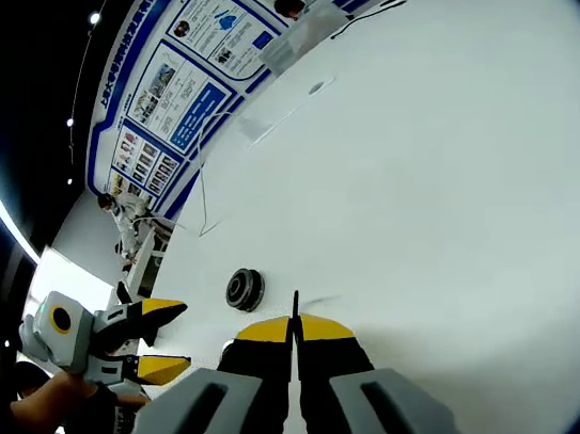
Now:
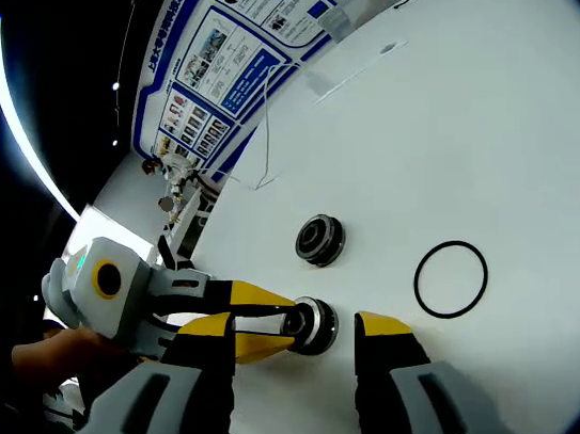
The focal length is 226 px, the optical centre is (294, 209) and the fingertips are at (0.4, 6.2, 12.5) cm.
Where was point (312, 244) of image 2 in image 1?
[237, 295]
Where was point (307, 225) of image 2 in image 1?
[232, 278]
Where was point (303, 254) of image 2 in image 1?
[231, 303]
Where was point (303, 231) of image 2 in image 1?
[230, 284]
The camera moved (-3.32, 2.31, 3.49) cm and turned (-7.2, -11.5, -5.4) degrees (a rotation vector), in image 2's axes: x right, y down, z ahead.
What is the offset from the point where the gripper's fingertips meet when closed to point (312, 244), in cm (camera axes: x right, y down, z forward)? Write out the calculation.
Same point in image 1: (237, 295)
Lens distortion: too large to triangulate
Estimated depth ≈ 17.8 cm
Right of the camera = (x - centre x) · depth / focal length = (312 - 294) · 17.8 / 226 = 1.4 cm
Down from the camera = (y - centre y) · depth / focal length = (244 - 209) · 17.8 / 226 = 2.8 cm
From the fingertips = (right, down, depth) - fingertips = (1.4, 2.8, 17.8) - (0.4, 6.2, 12.5) = (1.0, -3.4, 5.3) cm
Would the fingertips close on that exact spot? no
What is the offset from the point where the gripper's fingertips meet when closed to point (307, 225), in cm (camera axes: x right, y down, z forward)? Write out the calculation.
Same point in image 1: (232, 278)
Lens distortion: too large to triangulate
Estimated depth ≈ 19.8 cm
Right of the camera = (x - centre x) · depth / focal length = (307 - 294) · 19.8 / 226 = 1.1 cm
Down from the camera = (y - centre y) · depth / focal length = (225 - 209) · 19.8 / 226 = 1.4 cm
From the fingertips = (right, down, depth) - fingertips = (1.1, 1.4, 19.8) - (0.4, 6.2, 12.5) = (0.7, -4.8, 7.3) cm
Would the fingertips close on that exact spot? no
